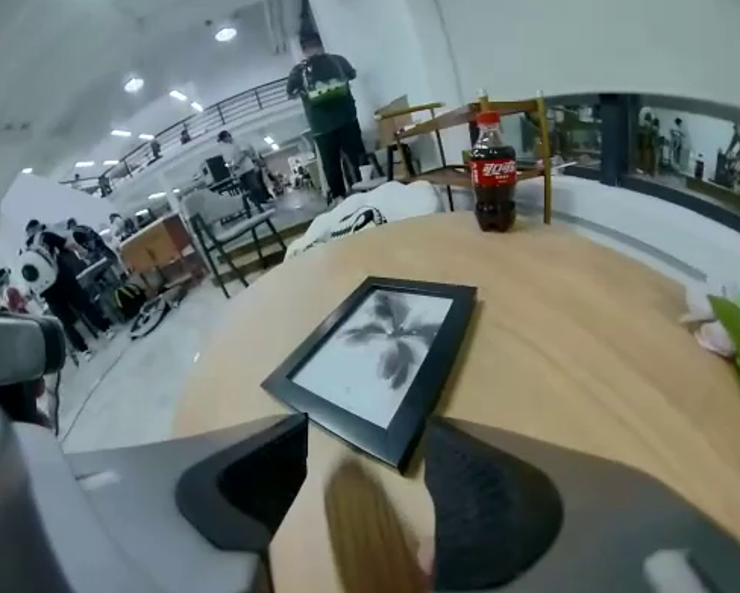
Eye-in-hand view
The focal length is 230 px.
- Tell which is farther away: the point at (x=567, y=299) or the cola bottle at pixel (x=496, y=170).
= cola bottle at pixel (x=496, y=170)
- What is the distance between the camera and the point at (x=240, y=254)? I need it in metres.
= 2.049
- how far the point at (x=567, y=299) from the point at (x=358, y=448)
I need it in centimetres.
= 19.9
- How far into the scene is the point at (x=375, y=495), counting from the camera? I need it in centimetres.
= 8.7
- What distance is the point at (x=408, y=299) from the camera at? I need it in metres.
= 0.205
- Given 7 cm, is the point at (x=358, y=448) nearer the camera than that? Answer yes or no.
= no
